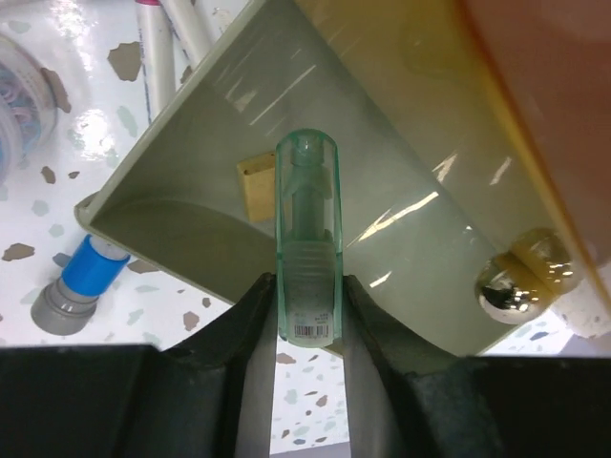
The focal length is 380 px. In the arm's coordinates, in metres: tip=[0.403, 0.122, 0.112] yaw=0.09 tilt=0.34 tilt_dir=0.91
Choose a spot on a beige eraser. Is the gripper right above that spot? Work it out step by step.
Beige eraser: at (255, 187)
Where the gripper would land: (309, 279)
Offset right in the picture ≈ -0.014 m
Offset up in the picture ≈ 0.013 m
Picture right, in the arm's axes = (cos(yaw), sin(yaw)) = (cos(0.09), sin(0.09)) = (0.996, 0.090)
Picture up, in the arm's axes = (-sin(yaw), cos(yaw)) = (-0.090, 0.996)
Move = offset right × picture right + offset up × picture up = -0.014 × (0.996, 0.090) + 0.013 × (-0.090, 0.996) = (-0.015, 0.012) m
New position = tip + move = (0.403, 0.122) + (-0.015, 0.012) = (0.388, 0.134) m
Length of the move = √((-0.015)² + 0.012²) = 0.019 m
Lined up (within 0.02 m)? 0.019 < 0.02, so yes
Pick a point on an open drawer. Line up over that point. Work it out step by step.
Open drawer: at (191, 191)
Where the gripper would land: (309, 279)
Offset right in the picture ≈ -0.044 m
Offset up in the picture ≈ 0.012 m
Picture right, in the arm's axes = (cos(yaw), sin(yaw)) = (cos(0.09), sin(0.09)) = (0.996, 0.090)
Picture up, in the arm's axes = (-sin(yaw), cos(yaw)) = (-0.090, 0.996)
Move = offset right × picture right + offset up × picture up = -0.044 × (0.996, 0.090) + 0.012 × (-0.090, 0.996) = (-0.045, 0.008) m
New position = tip + move = (0.403, 0.122) + (-0.045, 0.008) = (0.358, 0.130) m
Length of the move = √((-0.045)² + 0.008²) = 0.046 m
Already lined up (within 0.02 m)? 0.046 ≥ 0.02, so no
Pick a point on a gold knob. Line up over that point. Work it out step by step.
Gold knob: at (520, 281)
Where the gripper would land: (309, 279)
Offset right in the picture ≈ 0.058 m
Offset up in the picture ≈ 0.023 m
Picture right, in the arm's axes = (cos(yaw), sin(yaw)) = (cos(0.09), sin(0.09)) = (0.996, 0.090)
Picture up, in the arm's axes = (-sin(yaw), cos(yaw)) = (-0.090, 0.996)
Move = offset right × picture right + offset up × picture up = 0.058 × (0.996, 0.090) + 0.023 × (-0.090, 0.996) = (0.056, 0.028) m
New position = tip + move = (0.403, 0.122) + (0.056, 0.028) = (0.459, 0.150) m
Length of the move = √(0.056² + 0.028²) = 0.063 m
Already lined up (within 0.02 m)? 0.063 ≥ 0.02, so no
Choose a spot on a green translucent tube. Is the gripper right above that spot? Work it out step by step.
Green translucent tube: at (307, 239)
Where the gripper would land: (309, 279)
Offset right in the picture ≈ -0.003 m
Offset up in the picture ≈ 0.027 m
Picture right, in the arm's axes = (cos(yaw), sin(yaw)) = (cos(0.09), sin(0.09)) = (0.996, 0.090)
Picture up, in the arm's axes = (-sin(yaw), cos(yaw)) = (-0.090, 0.996)
Move = offset right × picture right + offset up × picture up = -0.003 × (0.996, 0.090) + 0.027 × (-0.090, 0.996) = (-0.005, 0.027) m
New position = tip + move = (0.403, 0.122) + (-0.005, 0.027) = (0.398, 0.149) m
Length of the move = √((-0.005)² + 0.027²) = 0.027 m
Lined up (within 0.02 m)? 0.027 ≥ 0.02, so no
